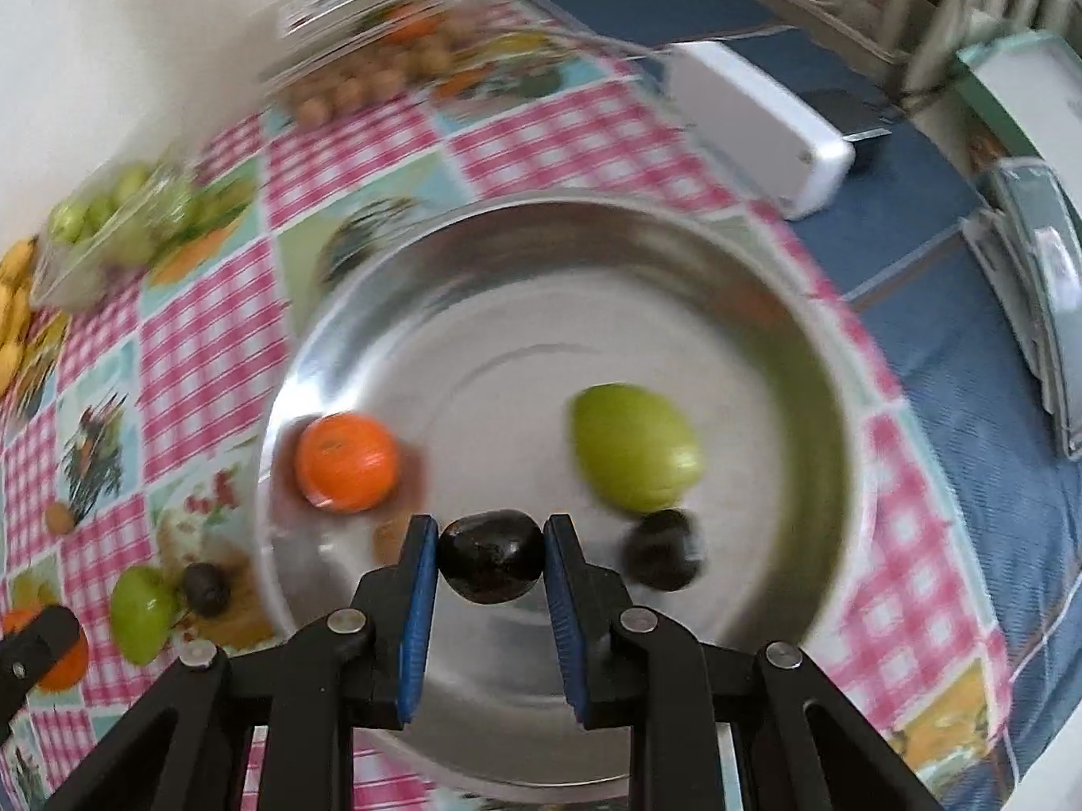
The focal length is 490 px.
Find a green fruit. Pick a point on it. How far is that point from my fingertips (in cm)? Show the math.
Where the fingertips would meet: at (488, 538), depth ≈ 12.9 cm
Green fruit: at (639, 455), depth ≈ 15.0 cm
Forward = object depth − fingertip depth = 15.0 − 12.9 = 2.1 cm
Right of the fingertips ≈ 4.8 cm
Down from the fingertips ≈ -2.0 cm
Straight-line distance = √(forward² + right² + down²) = √(2.1² + 4.8² + (-2.0)²) = 5.6 cm
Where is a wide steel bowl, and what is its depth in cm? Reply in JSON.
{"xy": [467, 337], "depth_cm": 21.4}
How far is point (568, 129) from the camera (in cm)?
24.7
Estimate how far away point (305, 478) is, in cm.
17.9
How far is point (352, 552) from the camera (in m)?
0.19
